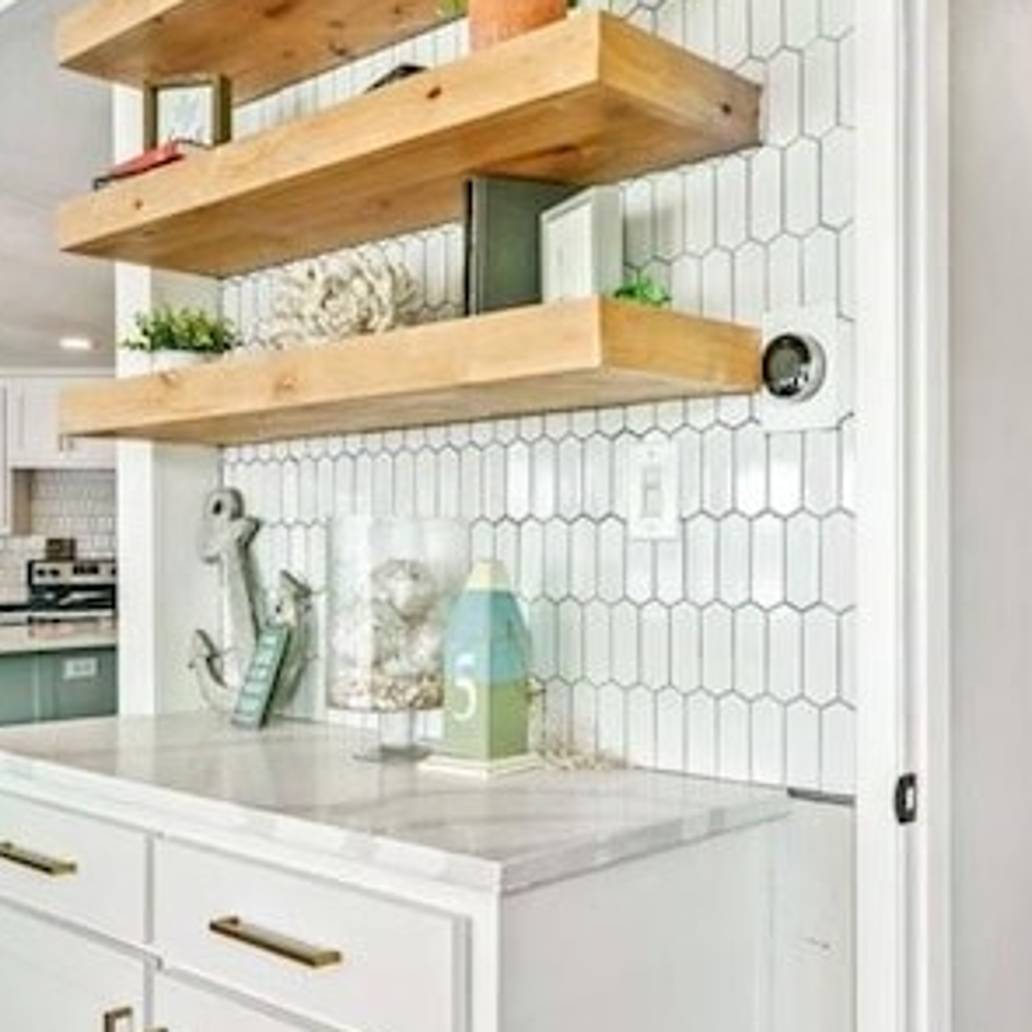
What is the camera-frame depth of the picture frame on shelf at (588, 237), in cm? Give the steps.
Edges: (584, 190), (583, 300)
Physical size parallel to the image plane ~ 13.3 cm
Apparent size = sqrt((584 - 583)**2 + (300 - 190)**2) = 110 px
Focal length ~ 1270 px
Depth = focal length * physical size / apparent size = 1270 * 13.3 / 110 = 153.6 cm
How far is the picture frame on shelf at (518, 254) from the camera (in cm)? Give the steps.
Edges: (516, 177), (516, 308)
Physical size parallel to the image plane ~ 16.8 cm
Apparent size = 308 - 177 = 131 px
Depth = focal length * physical size / apparent size = 1270 * 16.8 / 131 = 162.9 cm
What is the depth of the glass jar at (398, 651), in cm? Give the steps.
Edges: (399, 514), (395, 758)
Physical size parallel to the image plane ~ 35.0 cm
Apparent size = sqrt((399 - 395)**2 + (758 - 514)**2) = 244 px
Depth = focal length * physical size / apparent size = 1270 * 35.0 / 244 = 182.2 cm
